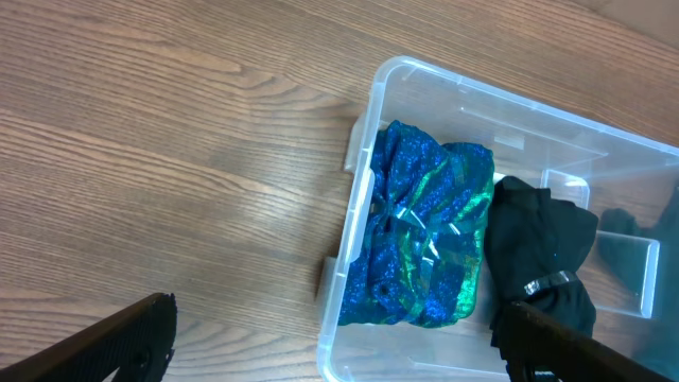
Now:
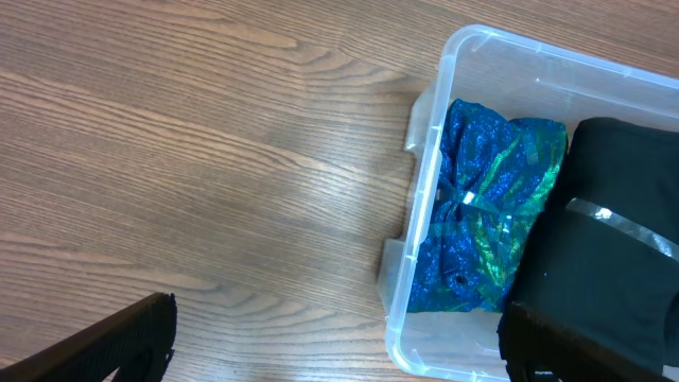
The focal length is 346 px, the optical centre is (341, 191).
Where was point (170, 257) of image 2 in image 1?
[103, 287]
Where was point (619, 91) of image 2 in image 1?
[532, 121]
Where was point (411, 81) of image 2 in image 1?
[353, 106]
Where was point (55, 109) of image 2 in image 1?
out of view
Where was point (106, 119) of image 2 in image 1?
[31, 141]
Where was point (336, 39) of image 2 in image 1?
[281, 65]
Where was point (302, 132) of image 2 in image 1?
[247, 155]
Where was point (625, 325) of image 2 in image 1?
hidden
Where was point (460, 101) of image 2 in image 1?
[398, 122]
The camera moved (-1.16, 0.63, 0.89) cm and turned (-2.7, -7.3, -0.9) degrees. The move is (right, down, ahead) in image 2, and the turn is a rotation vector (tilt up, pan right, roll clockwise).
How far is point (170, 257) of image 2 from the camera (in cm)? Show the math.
Same point in image 1: (103, 287)
Lens distortion: small
Corrected for the turn = (103, 287) rotated by (2.7, 7.3, 0.9) degrees = (164, 260)
Disparity in x = 164 - 170 = -6 px, too small to triangulate
Depth by eye ≈ 37.2 cm
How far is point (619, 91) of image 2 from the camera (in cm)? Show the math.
Same point in image 1: (532, 121)
Lens distortion: small
Corrected for the turn = (532, 121) rotated by (2.7, 7.3, 0.9) degrees = (598, 101)
Disparity in x = 598 - 619 = -21 px
Pixels from centre = 598 - 341 = 257 px
Depth = (focal length * move right - pixels from centre * move ahead) / disparity = (346 * (-1.16) - 257 * 0.89) / (-21) = (-401.36 - 228.73) / (-21) = -630.09 / (-21) = 30.0 cm
